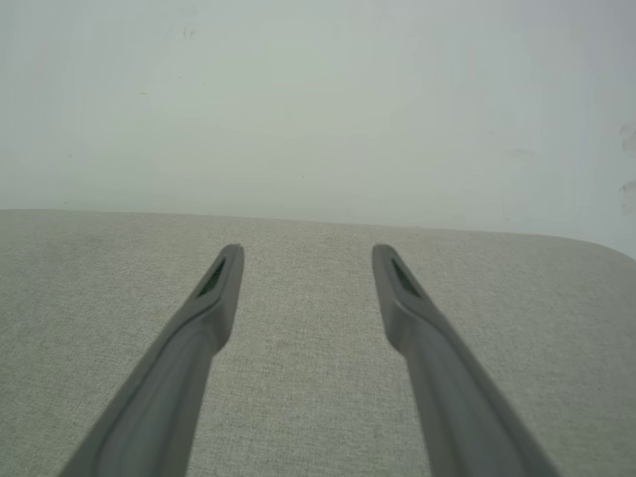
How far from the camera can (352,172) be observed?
1.924 ft

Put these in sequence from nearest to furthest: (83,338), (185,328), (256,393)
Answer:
(185,328)
(256,393)
(83,338)

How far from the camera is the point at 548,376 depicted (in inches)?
9.76

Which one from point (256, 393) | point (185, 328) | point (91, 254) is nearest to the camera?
point (185, 328)

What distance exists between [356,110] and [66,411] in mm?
520

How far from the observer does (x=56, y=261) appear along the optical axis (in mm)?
365

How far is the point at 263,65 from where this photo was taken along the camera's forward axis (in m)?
0.513

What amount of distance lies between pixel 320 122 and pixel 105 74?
0.394m

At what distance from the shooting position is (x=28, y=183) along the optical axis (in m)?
0.682

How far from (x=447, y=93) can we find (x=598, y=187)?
1.038ft

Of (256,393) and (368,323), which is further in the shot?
(368,323)

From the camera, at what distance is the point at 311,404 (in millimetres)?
224

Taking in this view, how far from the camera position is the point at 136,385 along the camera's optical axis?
0.202 ft

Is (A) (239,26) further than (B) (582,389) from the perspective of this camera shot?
Yes

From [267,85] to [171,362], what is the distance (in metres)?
0.541

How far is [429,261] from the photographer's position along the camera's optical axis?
1.226 feet

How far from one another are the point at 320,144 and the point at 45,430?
1.658ft

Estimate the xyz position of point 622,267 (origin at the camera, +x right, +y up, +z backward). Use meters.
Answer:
(0.361, -0.035, -0.386)

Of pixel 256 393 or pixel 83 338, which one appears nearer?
pixel 256 393

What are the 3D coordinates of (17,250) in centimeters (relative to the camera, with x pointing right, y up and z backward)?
(-38.7, -1.6, -38.9)

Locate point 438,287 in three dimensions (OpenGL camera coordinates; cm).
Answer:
(12.2, -4.9, -33.2)

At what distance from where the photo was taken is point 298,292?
1.052ft

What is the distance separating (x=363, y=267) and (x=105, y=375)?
0.841 feet
